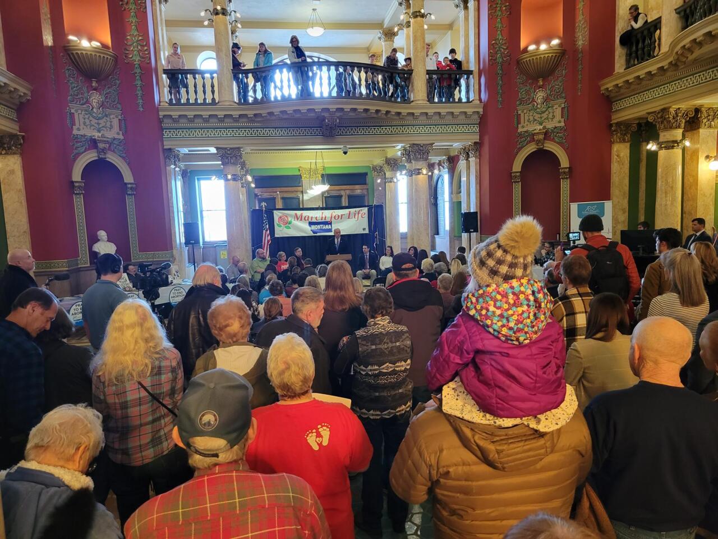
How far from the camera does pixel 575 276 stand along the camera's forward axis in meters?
3.18

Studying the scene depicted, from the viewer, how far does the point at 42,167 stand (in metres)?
8.87

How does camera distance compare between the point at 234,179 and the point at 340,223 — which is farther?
the point at 340,223

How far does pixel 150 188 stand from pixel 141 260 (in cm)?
164

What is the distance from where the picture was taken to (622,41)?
9500mm

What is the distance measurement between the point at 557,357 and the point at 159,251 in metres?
10.4

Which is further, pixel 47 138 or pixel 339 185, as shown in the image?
pixel 339 185

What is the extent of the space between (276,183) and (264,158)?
1005mm

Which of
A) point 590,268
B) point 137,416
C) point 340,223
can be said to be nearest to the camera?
point 137,416

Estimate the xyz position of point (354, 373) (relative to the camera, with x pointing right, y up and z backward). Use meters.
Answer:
(-0.03, -0.64, -2.81)

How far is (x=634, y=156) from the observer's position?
10398mm

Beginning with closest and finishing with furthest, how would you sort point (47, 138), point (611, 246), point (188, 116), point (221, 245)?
point (611, 246) < point (47, 138) < point (188, 116) < point (221, 245)

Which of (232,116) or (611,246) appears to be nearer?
(611,246)

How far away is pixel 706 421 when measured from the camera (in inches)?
62.7

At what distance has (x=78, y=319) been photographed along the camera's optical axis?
6.69 meters

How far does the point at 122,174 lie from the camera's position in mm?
10195

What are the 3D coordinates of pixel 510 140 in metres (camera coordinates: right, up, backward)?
(3.73, 3.18, -11.21)

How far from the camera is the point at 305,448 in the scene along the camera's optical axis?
1.79 metres

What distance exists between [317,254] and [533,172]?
7.00 m

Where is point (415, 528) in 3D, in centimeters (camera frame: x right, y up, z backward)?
(35, -159, -280)

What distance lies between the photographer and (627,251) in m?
4.54

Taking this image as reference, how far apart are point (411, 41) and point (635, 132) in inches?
226

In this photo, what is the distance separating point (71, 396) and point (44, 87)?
868 cm
